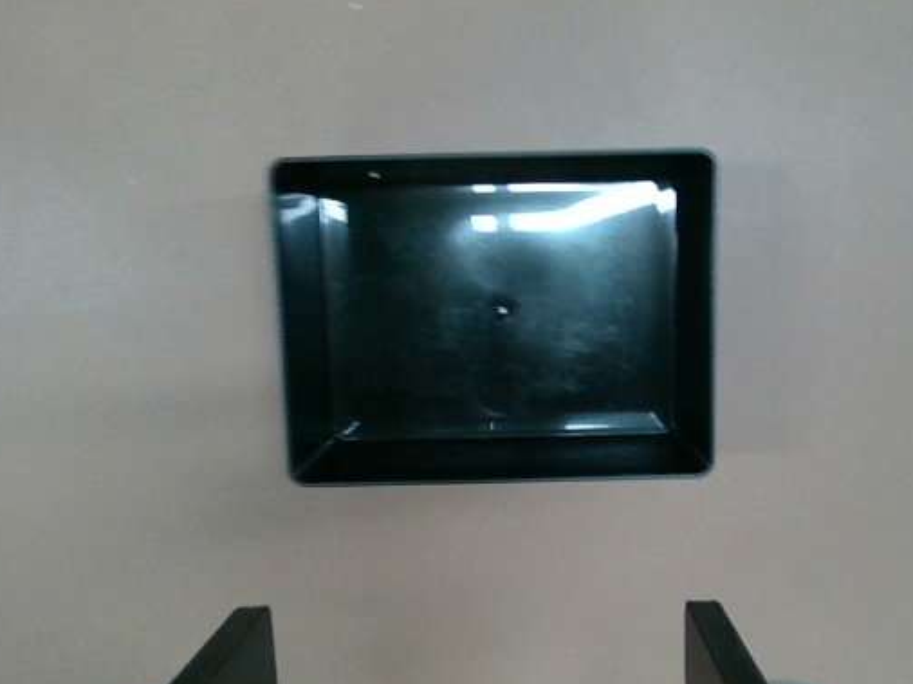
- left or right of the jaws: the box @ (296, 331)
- Left!
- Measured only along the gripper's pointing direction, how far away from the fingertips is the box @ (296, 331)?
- Close to 0.385 metres.
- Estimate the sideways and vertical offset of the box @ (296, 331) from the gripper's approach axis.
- Move the gripper 0.163 metres to the left and 0.038 metres up.
